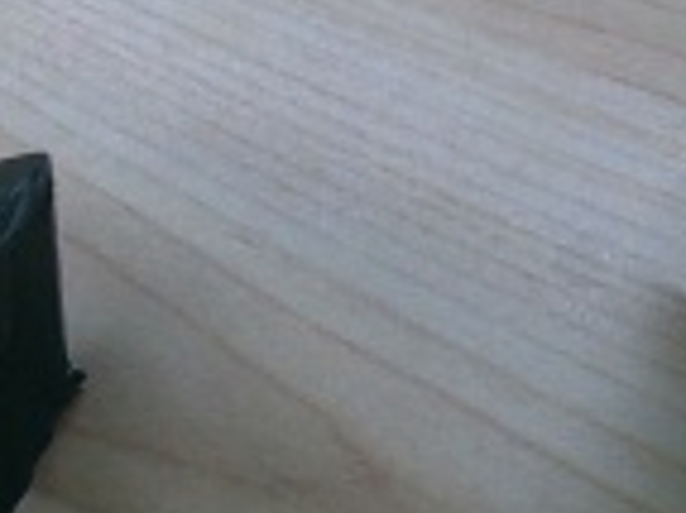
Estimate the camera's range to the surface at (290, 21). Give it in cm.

12.8 cm.

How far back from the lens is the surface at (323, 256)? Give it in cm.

11.5 cm or so.

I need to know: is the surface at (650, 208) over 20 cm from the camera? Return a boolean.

False

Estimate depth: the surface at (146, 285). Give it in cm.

11.3 cm or so.

